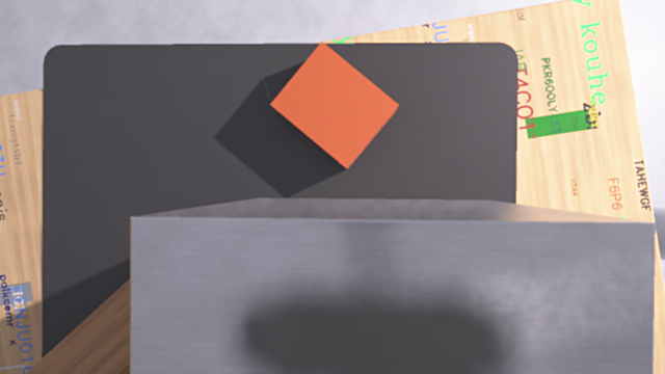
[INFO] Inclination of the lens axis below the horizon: 87 deg
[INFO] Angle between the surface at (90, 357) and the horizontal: 0 deg
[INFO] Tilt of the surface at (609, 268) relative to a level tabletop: 0 deg
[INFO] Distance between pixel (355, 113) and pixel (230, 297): 8 inches
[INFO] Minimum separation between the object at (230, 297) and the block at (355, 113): 1 inch
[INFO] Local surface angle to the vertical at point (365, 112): 90 deg
